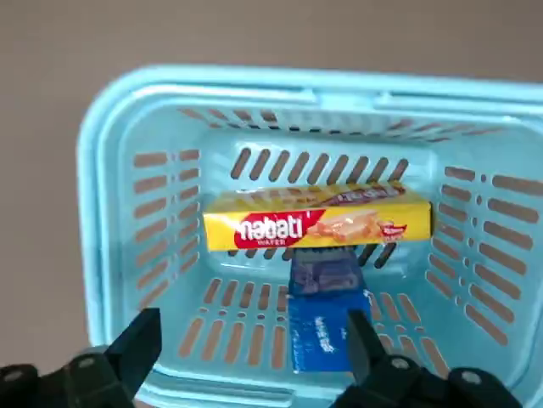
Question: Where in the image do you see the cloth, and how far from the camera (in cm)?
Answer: Can't see any cloth

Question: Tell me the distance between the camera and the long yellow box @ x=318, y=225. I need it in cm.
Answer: About 28.7 centimetres

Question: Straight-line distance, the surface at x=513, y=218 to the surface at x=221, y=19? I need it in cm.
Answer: About 32.8 centimetres

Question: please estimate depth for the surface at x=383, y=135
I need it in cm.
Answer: About 32.3 centimetres

